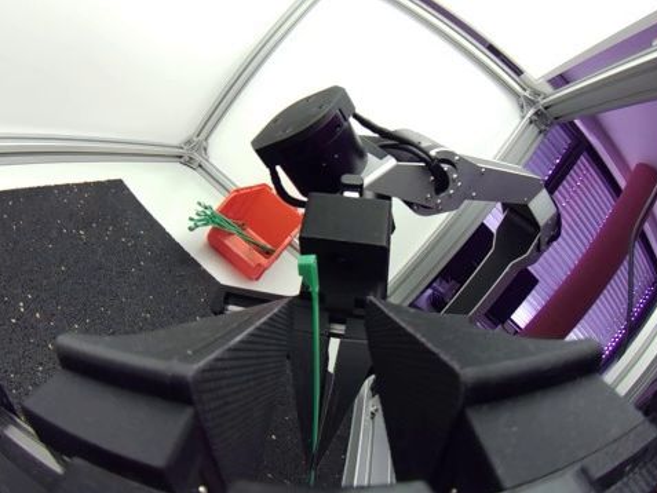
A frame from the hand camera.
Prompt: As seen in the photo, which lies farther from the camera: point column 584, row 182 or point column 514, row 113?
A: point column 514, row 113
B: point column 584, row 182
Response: B: point column 584, row 182

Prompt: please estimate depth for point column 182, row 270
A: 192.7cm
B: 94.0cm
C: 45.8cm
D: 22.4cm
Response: C: 45.8cm

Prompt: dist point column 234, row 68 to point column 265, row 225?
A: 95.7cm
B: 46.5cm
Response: B: 46.5cm

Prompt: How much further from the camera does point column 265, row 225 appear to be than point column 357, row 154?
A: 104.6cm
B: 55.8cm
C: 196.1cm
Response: B: 55.8cm

